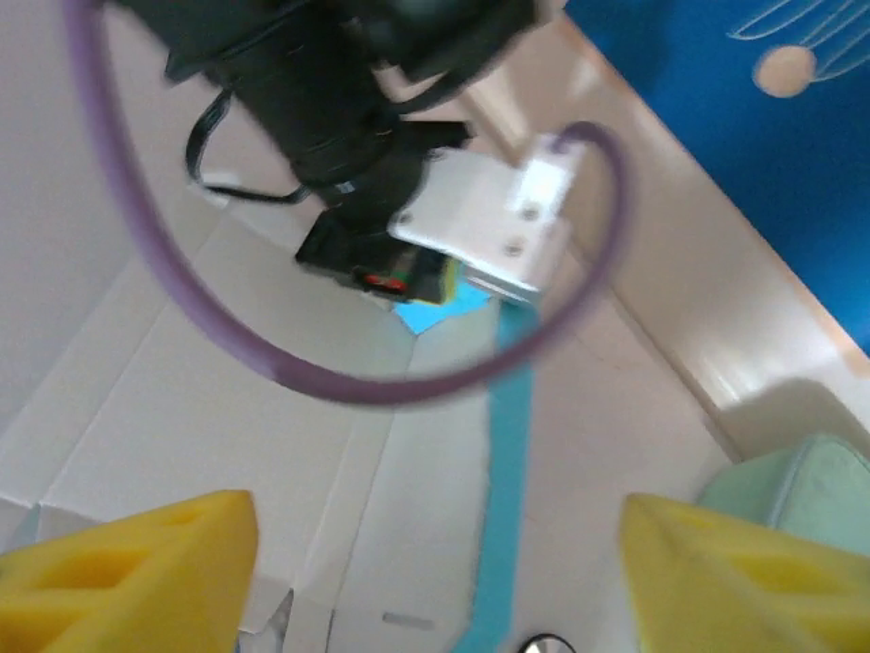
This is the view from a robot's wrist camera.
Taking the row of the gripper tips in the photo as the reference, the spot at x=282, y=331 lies above it.
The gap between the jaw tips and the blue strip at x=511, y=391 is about 330 mm.
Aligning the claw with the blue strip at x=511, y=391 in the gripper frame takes 58 mm to the right and 161 mm down.
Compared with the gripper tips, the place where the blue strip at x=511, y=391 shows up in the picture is higher.
